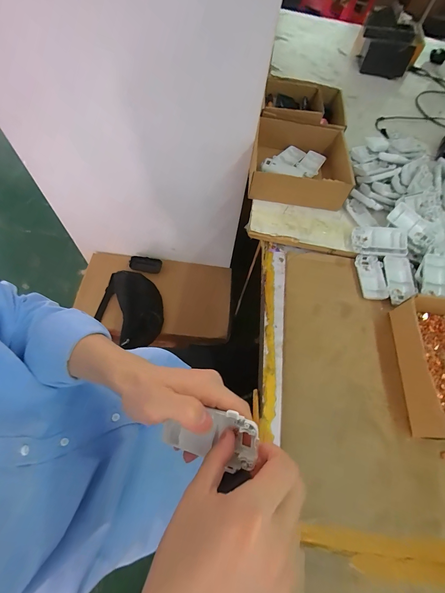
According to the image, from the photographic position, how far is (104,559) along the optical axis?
352 mm

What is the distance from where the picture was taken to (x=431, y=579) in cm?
31.7

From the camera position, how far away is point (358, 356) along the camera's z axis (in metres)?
0.446

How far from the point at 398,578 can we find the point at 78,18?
872mm

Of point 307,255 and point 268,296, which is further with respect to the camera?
point 307,255

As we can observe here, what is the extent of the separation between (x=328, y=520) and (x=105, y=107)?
769 millimetres

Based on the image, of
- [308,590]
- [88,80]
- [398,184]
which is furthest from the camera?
[398,184]

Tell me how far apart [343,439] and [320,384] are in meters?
0.080

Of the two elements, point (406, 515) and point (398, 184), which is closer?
point (406, 515)

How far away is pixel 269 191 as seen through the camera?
0.542 meters

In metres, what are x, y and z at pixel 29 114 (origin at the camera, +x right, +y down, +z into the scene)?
(-0.403, -0.380, 0.555)

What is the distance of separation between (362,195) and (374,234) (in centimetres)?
9.6

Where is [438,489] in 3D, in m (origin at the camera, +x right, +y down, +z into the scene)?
(0.292, 0.261, 0.360)

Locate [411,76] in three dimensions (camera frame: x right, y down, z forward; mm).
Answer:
(612, -711, 859)

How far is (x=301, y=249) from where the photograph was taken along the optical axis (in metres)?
0.547

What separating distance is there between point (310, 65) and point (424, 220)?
0.679 m

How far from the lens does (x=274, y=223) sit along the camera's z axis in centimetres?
53.6

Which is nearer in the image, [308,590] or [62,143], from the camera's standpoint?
[308,590]

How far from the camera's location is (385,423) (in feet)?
1.297

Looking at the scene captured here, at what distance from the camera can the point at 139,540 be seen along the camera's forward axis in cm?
37.1

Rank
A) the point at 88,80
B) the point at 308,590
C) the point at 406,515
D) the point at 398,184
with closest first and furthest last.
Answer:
the point at 308,590, the point at 406,515, the point at 88,80, the point at 398,184

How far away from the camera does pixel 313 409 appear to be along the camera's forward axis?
0.408 metres

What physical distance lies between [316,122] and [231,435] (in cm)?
65.7
